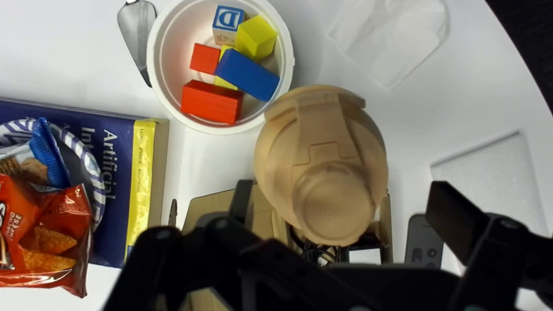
(1) whether point (201, 199) is farther from the viewer than point (326, 150)
Answer yes or no.
Solution: yes
(2) Give me the depth of point (371, 100). Use inches. A rough figure will do.
Solution: 16in
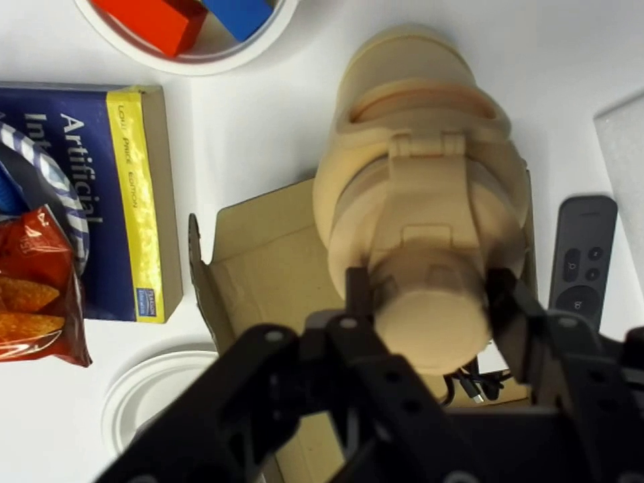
(3) whether point (455, 419) is farther from the viewer than point (61, 37)
Answer yes or no.
Solution: no
(4) Give me the depth of point (25, 135). Use inches. A rough figure will do.
Solution: 14in
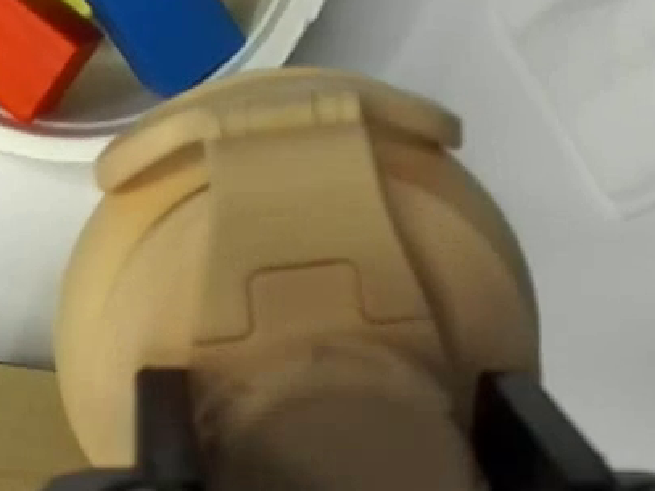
(5) whether point (324, 111) is farther from the viewer than point (229, 420)
Answer yes or no.
Solution: yes
(6) Give me the depth of point (427, 305). Use inches. A rough figure will do.
Solution: 7in
